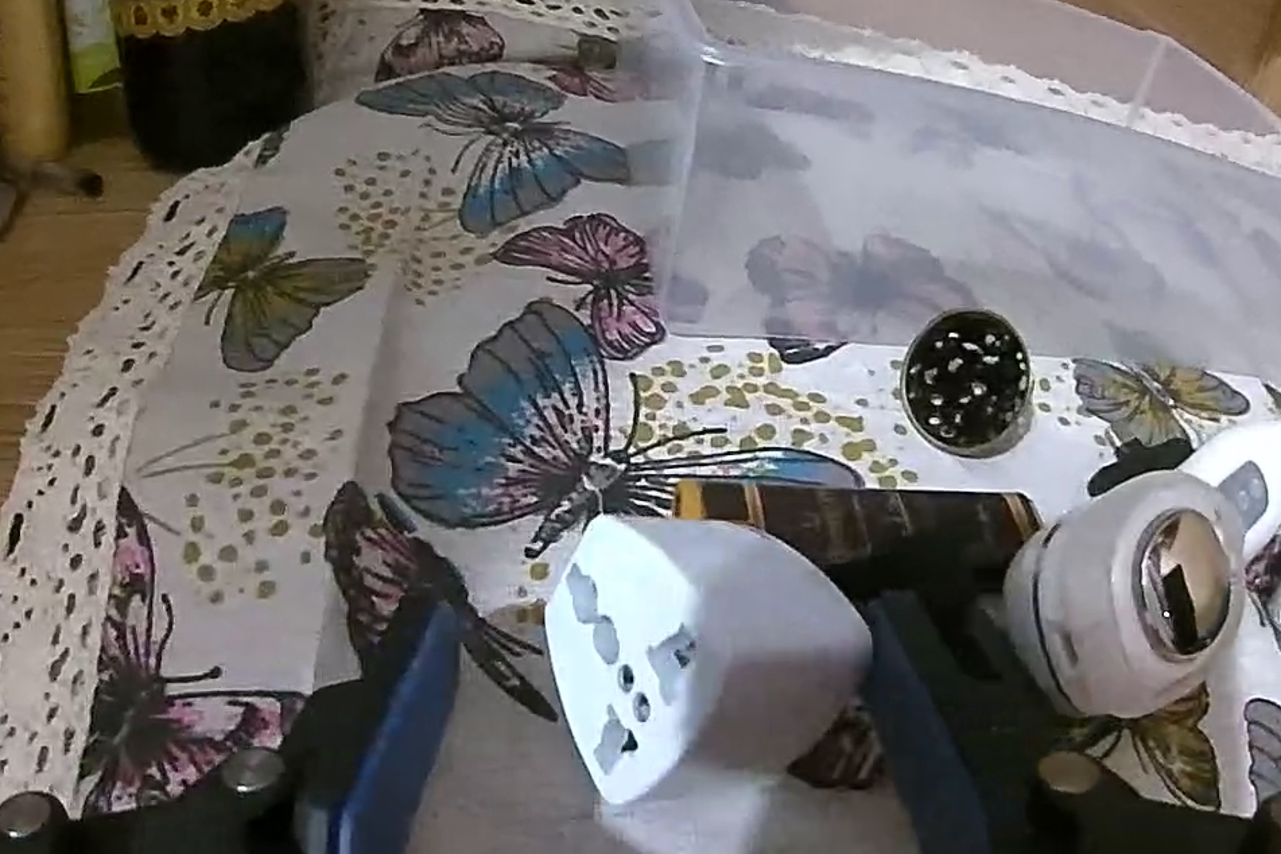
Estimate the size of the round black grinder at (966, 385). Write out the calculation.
True size: about 3.5 cm
Endpoints: (966, 310), (966, 458)
Size in the image = 458 - 310 = 148 px
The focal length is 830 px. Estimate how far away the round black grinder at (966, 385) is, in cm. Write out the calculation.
Depth = focal length * true size / size in the image = 830 * 3.5 / 148 = 19.6 cm
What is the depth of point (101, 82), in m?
0.242
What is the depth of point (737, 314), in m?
0.197
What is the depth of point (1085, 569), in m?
0.123
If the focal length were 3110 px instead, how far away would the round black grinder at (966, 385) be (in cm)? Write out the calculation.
Depth = focal length * true size / size in the image = 3110 * 3.5 / 148 = 73.5 cm
